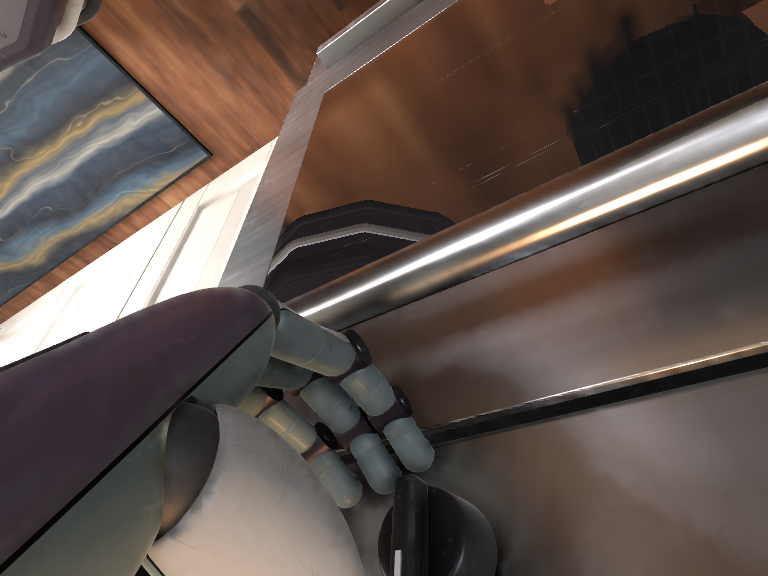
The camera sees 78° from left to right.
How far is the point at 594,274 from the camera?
203mm

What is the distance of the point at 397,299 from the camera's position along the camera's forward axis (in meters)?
0.188

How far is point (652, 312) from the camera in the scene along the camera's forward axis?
0.178 metres

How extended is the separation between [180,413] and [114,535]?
0.022 metres

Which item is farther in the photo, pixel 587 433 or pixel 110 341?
pixel 587 433

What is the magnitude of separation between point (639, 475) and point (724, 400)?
36 mm

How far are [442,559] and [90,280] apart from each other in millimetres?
1058

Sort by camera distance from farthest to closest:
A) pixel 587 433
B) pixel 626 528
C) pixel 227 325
pixel 587 433 → pixel 626 528 → pixel 227 325

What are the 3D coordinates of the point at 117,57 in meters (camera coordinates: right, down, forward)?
(-0.493, -0.426, 0.879)

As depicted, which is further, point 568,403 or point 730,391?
point 568,403

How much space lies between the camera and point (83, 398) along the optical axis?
66 mm

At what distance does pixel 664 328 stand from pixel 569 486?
0.216ft

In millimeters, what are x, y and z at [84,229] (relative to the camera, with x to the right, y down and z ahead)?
(-750, -146, 1191)

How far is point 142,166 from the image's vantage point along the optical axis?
104.3cm

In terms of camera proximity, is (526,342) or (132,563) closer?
(132,563)

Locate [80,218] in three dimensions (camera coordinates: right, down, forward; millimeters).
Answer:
(-743, -170, 1164)

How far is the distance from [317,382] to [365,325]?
86 mm

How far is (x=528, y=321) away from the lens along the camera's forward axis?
0.208 m

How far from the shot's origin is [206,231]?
725 mm

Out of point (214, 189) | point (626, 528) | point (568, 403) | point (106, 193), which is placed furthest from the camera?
point (106, 193)

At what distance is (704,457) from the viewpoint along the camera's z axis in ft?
0.480

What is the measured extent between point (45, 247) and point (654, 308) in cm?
145.9

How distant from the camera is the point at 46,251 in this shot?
1.256 m
